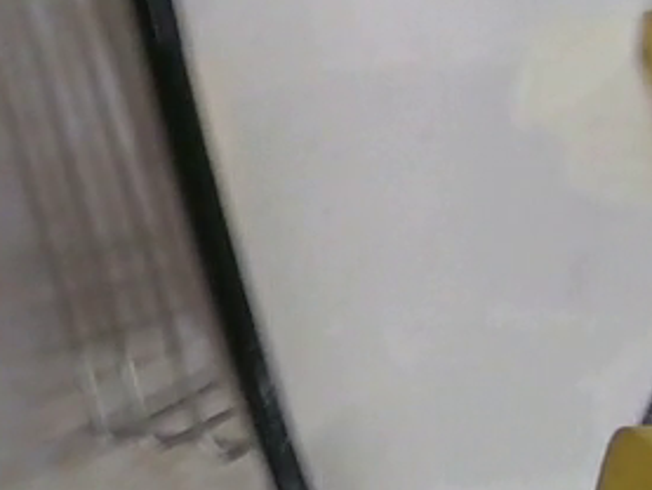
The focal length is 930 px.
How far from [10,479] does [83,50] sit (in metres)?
0.196

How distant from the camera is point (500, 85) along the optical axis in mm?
183

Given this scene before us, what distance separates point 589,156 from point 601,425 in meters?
0.057

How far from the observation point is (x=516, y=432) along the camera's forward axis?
186mm

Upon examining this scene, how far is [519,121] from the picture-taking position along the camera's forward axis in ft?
0.623

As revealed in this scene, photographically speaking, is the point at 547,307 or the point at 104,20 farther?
the point at 104,20

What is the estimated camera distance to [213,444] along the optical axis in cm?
43.6

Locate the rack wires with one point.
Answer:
(55, 31)

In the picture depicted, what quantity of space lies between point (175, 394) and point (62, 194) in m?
0.104

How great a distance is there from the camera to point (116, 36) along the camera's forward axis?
0.442 m

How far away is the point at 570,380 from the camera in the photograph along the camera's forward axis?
20.5cm

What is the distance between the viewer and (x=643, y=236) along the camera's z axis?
9.38 inches

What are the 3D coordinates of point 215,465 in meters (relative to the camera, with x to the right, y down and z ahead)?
(-0.051, 0.100, 0.435)

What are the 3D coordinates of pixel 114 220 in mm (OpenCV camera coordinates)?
(-95, -11, 412)

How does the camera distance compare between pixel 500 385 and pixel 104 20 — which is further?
pixel 104 20

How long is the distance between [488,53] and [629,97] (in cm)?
7.1

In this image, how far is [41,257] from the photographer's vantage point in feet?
1.214
